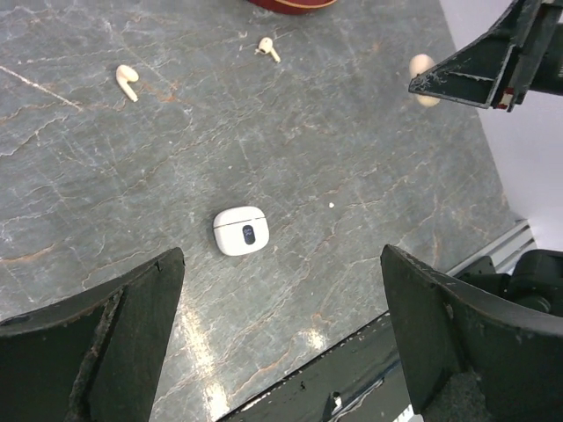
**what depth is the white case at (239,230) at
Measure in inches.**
Its depth is about 12.6 inches.

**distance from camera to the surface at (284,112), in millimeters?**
410 millimeters.

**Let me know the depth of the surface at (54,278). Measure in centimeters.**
Depth: 25.4 centimeters.

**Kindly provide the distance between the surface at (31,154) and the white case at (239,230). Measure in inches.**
It comes to 6.9 inches.

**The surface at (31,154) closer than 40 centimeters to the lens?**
Yes

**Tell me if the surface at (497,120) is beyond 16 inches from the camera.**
Yes

